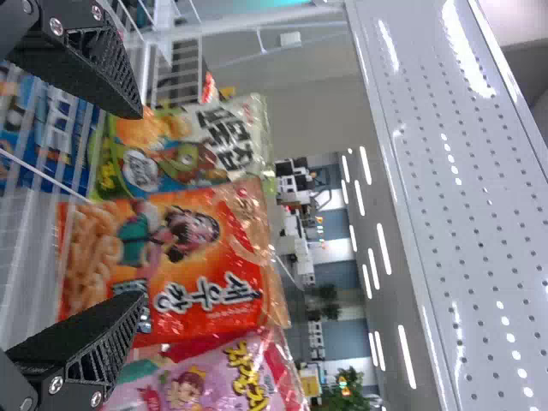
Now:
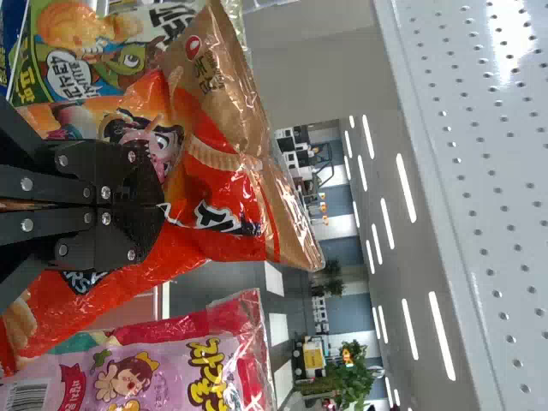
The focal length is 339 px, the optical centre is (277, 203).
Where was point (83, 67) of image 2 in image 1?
[151, 164]
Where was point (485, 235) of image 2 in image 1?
[451, 297]
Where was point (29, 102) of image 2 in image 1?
[111, 190]
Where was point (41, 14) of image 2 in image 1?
[118, 120]
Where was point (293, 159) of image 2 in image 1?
[291, 183]
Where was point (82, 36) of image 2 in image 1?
[148, 136]
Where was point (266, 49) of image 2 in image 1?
[270, 89]
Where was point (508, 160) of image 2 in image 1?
[469, 239]
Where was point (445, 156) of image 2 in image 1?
[423, 234]
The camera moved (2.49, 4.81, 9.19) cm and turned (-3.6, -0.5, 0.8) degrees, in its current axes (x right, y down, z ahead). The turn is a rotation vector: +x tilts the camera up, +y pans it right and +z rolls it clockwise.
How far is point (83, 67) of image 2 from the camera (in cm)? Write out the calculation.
In image 1: (151, 164)
Lens distortion: small
Corrected for the turn = (151, 164) rotated by (3.6, 0.5, -0.8) degrees = (153, 144)
Shift in y = 144 - 67 = 77 px
Pixels from centre = 144 - 203 = -59 px
Depth = (focal length * move down - pixels from centre * move ahead) / shift = (339 * 4.81 - (-59) * 9.19) / 77 = (1630.59 - (-542.21)) / 77 = 2172.8 / 77 = 28.2 cm
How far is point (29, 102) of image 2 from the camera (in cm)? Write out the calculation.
In image 1: (111, 190)
Lens distortion: small
Corrected for the turn = (111, 190) rotated by (3.6, 0.5, -0.8) degrees = (114, 171)
Shift in x = 114 - 29 = 85 px
Pixels from centre = 114 - 277 = -163 px
Depth = (focal length * move right - pixels from centre * move ahead) / shift = (339 * 2.49 - (-163) * 9.19) / 85 = (844.11 - (-1497.97)) / 85 = 2342.08 / 85 = 27.6 cm
